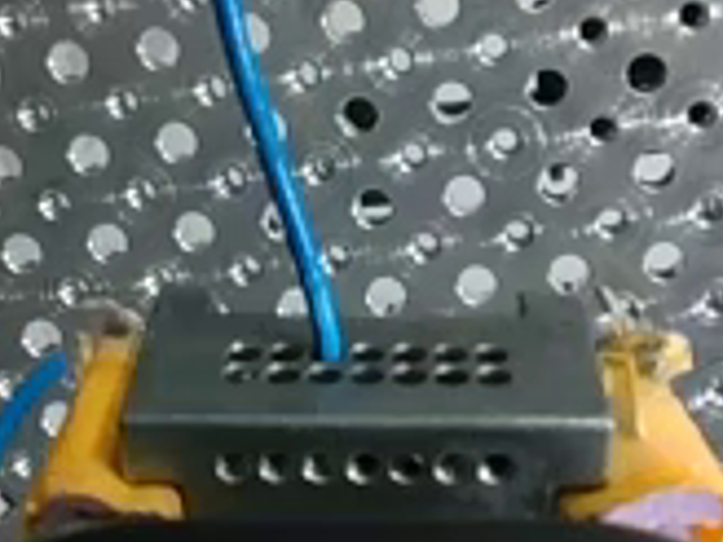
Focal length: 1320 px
- pixel 645,77 distance from viewpoint: 277 mm
- depth reading for pixel 575,218: 283 mm
- depth of pixel 394,147: 284 mm
- sensor-to-pixel 253,306 distance: 297 mm
